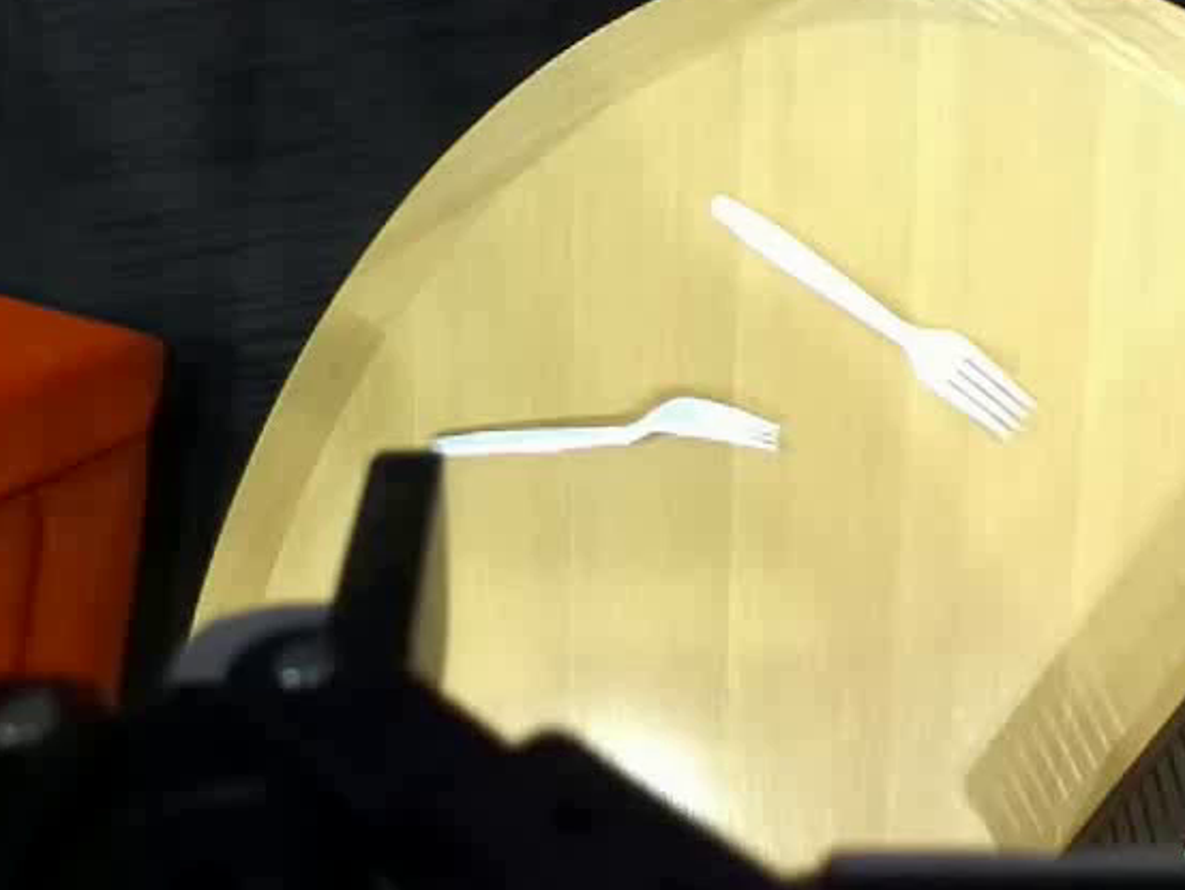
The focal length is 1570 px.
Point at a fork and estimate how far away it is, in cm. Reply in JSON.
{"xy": [952, 367], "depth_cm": 68.0}
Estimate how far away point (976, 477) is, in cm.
68.6
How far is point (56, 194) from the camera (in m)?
1.32
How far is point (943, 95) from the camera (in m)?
0.66
